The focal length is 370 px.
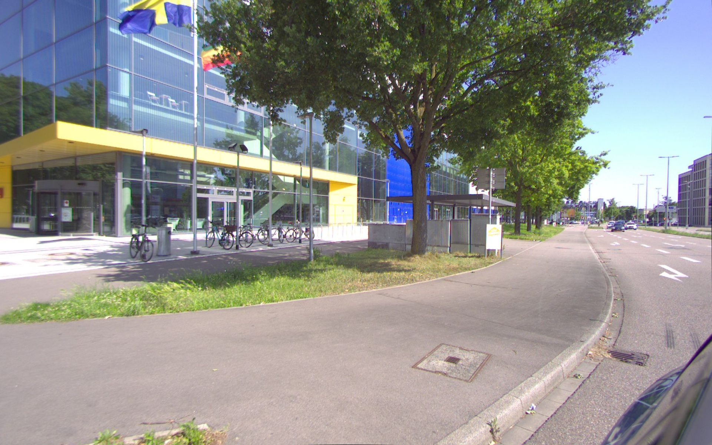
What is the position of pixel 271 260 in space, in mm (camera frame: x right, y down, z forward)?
(-2618, 1339, 12109)

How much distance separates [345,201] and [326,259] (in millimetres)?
26229

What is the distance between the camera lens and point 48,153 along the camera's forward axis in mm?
20622

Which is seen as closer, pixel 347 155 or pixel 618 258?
pixel 618 258

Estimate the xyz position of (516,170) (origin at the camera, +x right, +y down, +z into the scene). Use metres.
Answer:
(14.07, -3.91, 31.27)

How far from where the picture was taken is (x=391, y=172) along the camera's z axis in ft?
153

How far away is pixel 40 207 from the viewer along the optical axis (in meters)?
20.4

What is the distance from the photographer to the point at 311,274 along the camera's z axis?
29.2ft

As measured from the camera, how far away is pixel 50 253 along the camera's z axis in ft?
42.0

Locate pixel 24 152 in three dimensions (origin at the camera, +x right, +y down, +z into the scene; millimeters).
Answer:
(-18180, -3507, 20464)

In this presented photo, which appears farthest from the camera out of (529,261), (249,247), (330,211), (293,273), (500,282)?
(330,211)

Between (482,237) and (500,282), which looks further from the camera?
(482,237)

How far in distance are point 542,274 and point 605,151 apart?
84.7 ft

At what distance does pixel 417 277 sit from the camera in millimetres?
8217

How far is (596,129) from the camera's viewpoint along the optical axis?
28.4 metres

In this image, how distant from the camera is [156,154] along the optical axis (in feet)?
67.9

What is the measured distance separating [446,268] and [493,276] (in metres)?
1.39

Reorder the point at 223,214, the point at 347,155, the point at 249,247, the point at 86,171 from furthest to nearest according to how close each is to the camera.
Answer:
the point at 347,155 → the point at 86,171 → the point at 223,214 → the point at 249,247

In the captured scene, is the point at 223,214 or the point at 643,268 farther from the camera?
the point at 223,214

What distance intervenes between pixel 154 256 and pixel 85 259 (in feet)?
6.30

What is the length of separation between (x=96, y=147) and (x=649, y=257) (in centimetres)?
2639

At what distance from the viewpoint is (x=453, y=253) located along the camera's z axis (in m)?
15.1

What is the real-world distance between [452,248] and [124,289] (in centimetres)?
1196
